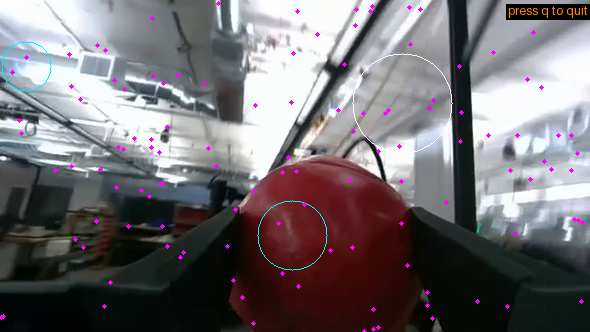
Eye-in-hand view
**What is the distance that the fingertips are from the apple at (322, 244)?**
Distance is 1.9 cm.

